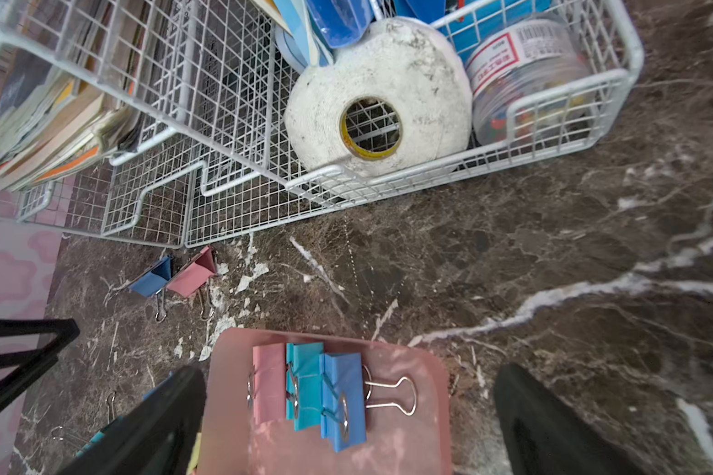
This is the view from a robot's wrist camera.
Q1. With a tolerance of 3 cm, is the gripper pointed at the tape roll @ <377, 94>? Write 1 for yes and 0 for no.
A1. 0

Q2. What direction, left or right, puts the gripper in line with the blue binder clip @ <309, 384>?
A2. I'm going with left.

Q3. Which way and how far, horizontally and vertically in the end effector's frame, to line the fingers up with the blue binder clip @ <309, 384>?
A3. You'd move 0.027 m left and 0.113 m down.

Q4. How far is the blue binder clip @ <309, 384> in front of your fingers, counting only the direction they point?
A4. 0.080 m along the approach axis.

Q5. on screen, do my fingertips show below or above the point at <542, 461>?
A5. In the frame, the fingertips are above the point at <542, 461>.

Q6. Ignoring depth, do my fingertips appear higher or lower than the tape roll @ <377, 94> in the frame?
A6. In the frame, the fingertips appear lower than the tape roll @ <377, 94>.

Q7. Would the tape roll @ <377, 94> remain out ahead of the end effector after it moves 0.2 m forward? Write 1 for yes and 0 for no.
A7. 0

